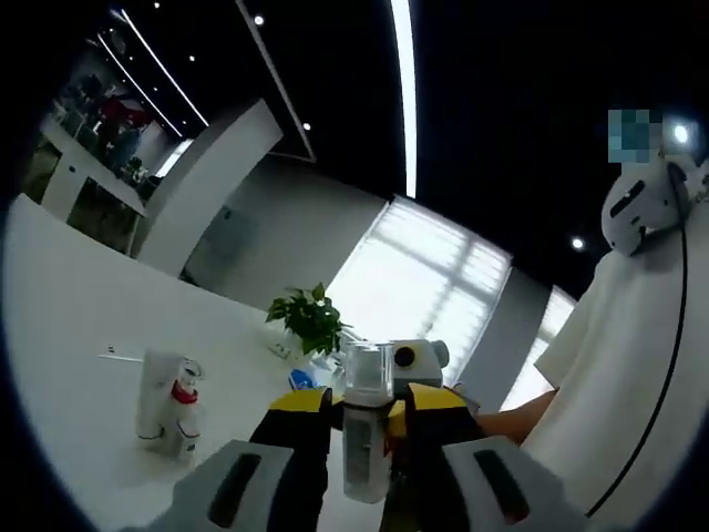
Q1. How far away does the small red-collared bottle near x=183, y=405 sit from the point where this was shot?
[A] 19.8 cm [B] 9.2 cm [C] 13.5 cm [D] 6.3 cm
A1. A

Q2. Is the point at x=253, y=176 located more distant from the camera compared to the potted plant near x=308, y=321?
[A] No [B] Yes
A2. B

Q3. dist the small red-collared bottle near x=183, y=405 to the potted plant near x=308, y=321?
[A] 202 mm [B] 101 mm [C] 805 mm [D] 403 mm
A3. C

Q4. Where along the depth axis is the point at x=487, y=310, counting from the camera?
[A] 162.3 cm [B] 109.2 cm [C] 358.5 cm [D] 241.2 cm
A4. D

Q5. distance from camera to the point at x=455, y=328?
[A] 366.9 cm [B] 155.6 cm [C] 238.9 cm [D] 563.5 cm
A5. C

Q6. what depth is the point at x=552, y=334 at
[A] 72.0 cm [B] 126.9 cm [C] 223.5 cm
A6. C

